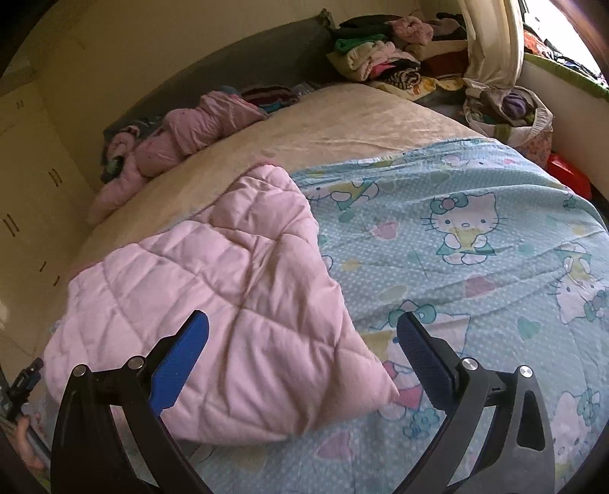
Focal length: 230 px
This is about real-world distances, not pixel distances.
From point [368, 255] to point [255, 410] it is 19 centimeters.
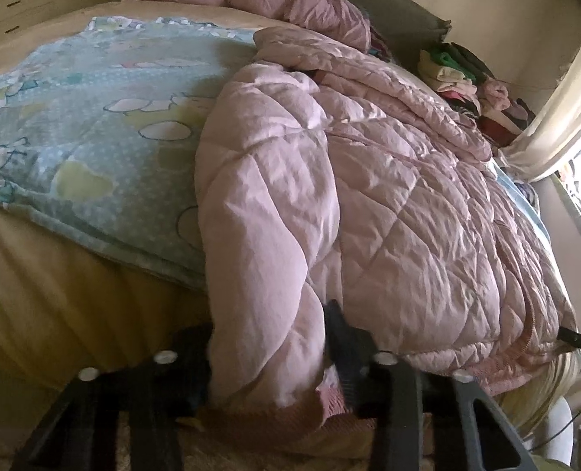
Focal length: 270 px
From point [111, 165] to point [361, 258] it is 15 centimeters.
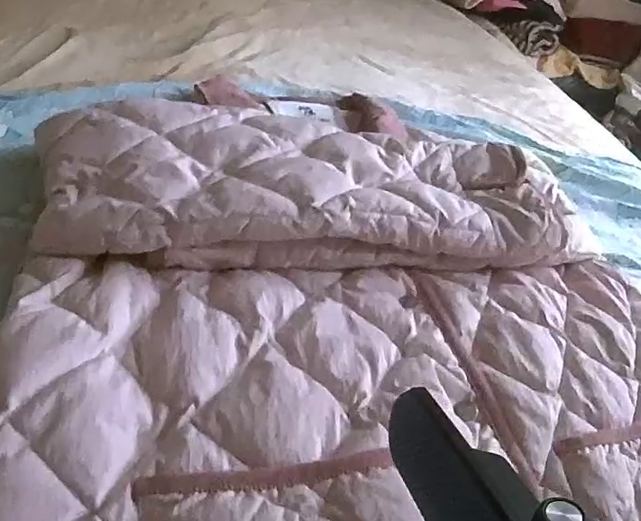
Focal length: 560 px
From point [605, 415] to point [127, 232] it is 35 centimeters.
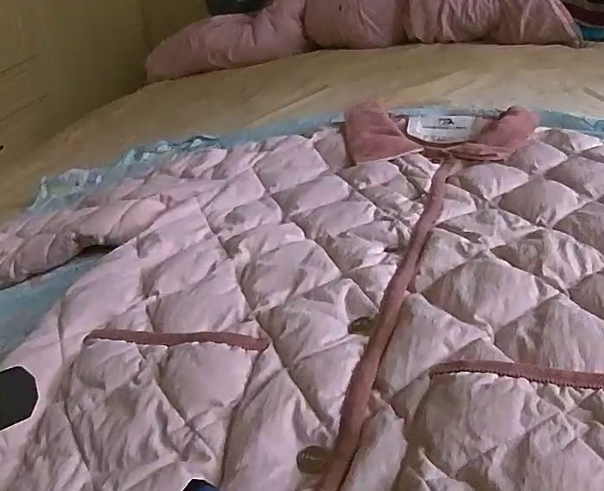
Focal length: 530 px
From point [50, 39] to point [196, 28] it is 118 centimeters.
